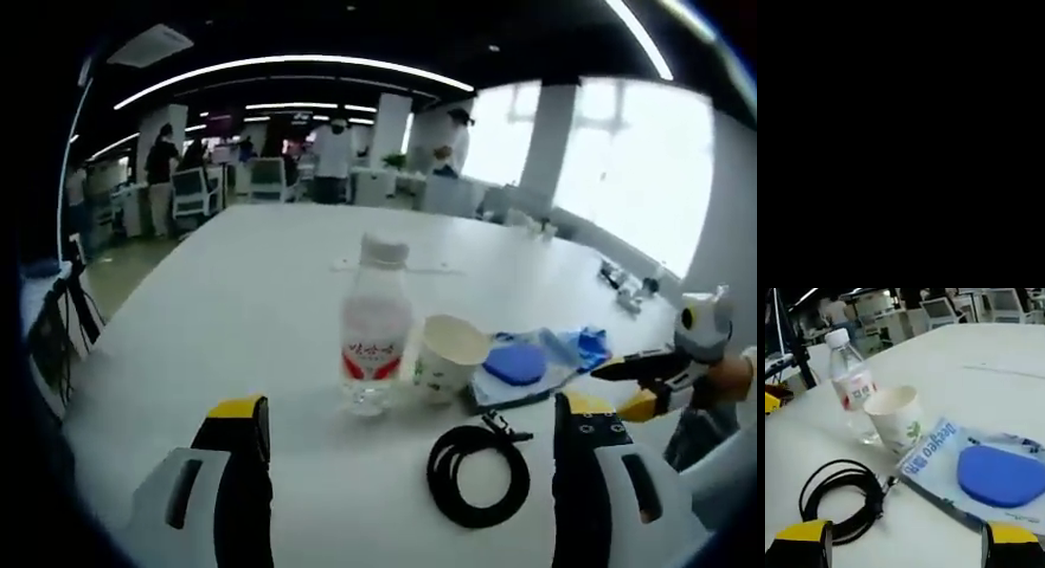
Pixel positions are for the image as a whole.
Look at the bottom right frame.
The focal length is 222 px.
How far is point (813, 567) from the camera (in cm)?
6.6
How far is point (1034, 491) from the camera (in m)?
0.18
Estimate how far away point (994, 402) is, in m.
0.35
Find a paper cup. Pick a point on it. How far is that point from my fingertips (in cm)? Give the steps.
Where the fingertips would meet: pixel (922, 516), depth ≈ 12.8 cm
Paper cup: pixel (895, 418), depth ≈ 24.9 cm
Ahead = object depth - fingertip depth = 24.9 - 12.8 = 12.1 cm
Right of the fingertips ≈ -2.2 cm
Down from the fingertips ≈ -6.3 cm
Distance = √(ahead² + right² + down²) = √(12.1² + (-2.2)² + (-6.3)²) = 13.8 cm
